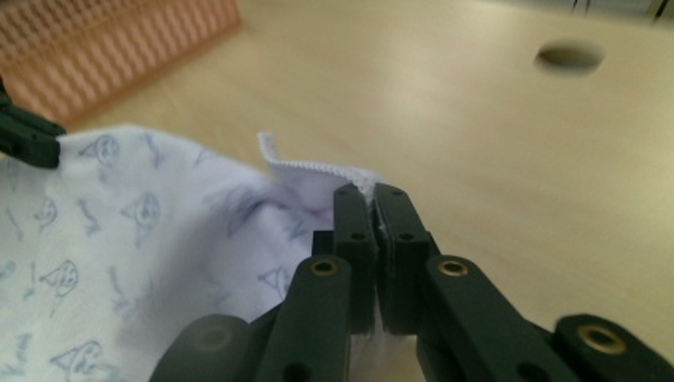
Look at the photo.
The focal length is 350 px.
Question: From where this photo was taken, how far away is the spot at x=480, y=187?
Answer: 8.4 inches

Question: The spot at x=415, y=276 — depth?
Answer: 3.0 inches

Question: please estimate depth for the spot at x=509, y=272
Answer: 7.0 inches

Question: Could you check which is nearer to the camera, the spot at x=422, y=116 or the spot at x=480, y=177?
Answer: the spot at x=480, y=177

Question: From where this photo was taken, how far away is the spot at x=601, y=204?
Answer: 7.6 inches

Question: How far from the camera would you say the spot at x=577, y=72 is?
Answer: 10.5 inches

